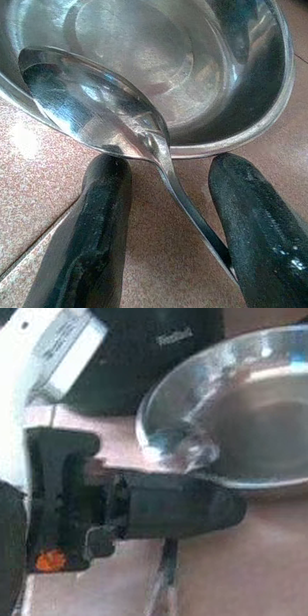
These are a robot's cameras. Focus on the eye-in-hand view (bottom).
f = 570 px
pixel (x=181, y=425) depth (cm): 32.9
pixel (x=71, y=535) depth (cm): 23.1
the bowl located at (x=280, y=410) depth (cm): 36.6
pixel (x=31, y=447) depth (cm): 22.9
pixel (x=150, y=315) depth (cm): 37.9
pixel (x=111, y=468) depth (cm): 24.9
